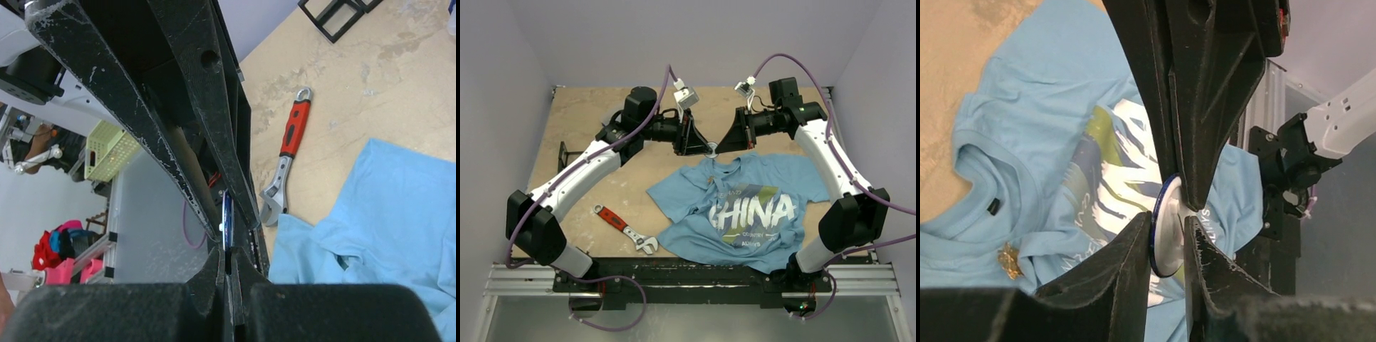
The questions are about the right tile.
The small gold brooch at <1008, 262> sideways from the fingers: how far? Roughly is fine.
Estimate: 17 centimetres to the left.

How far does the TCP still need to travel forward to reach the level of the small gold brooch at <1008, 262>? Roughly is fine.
Approximately 8 centimetres.

